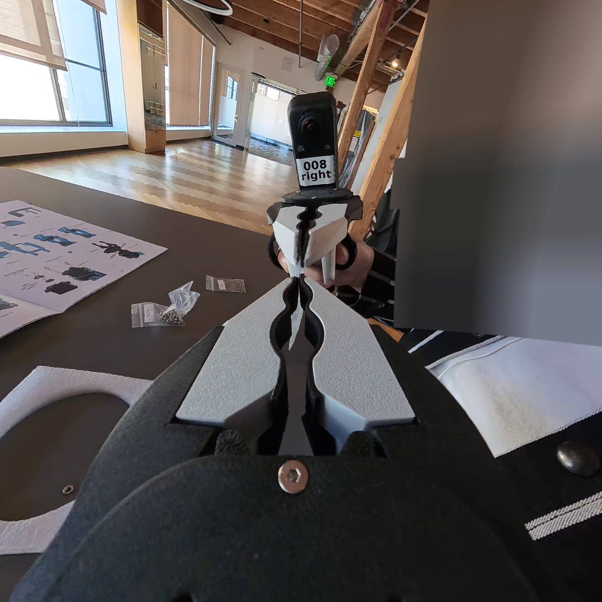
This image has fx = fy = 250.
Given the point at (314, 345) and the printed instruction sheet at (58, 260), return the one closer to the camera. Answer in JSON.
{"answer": "point at (314, 345)"}

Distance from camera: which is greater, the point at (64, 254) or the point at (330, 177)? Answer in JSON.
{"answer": "point at (64, 254)"}

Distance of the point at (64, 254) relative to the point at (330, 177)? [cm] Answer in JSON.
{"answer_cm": 40.1}

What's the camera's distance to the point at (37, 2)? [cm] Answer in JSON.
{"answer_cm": 318.1}

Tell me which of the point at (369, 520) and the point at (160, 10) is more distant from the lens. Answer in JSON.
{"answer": "point at (160, 10)"}

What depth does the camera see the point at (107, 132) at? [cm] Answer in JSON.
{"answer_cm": 452.6}

